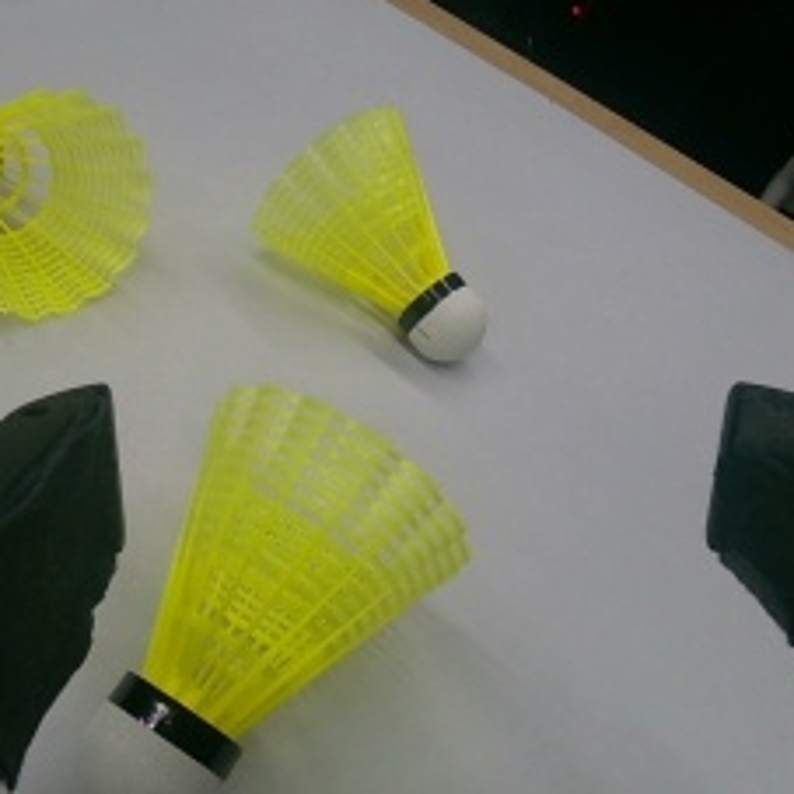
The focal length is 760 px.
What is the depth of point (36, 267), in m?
0.234
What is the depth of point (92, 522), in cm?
8.5
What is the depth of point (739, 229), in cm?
40.8
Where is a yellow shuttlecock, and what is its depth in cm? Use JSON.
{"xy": [33, 169], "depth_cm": 24.5}
